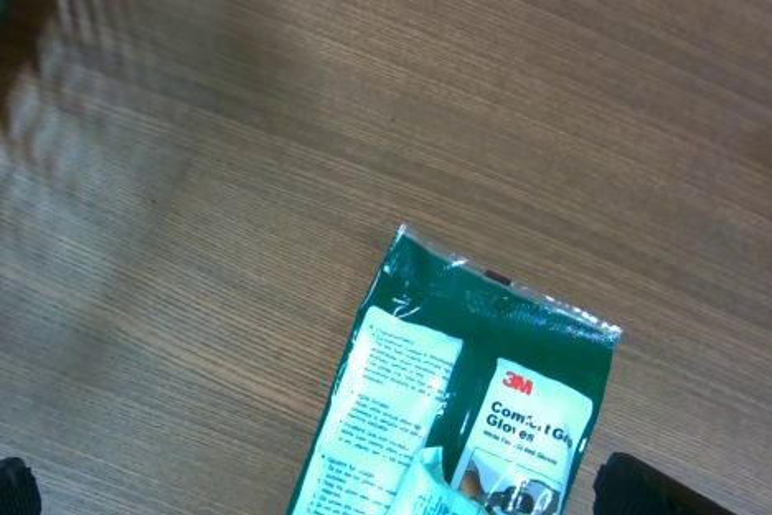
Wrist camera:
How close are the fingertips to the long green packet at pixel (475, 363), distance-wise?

Around 0.193 m

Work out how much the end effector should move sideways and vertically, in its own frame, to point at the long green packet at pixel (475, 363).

0.080 m right; 0.077 m down

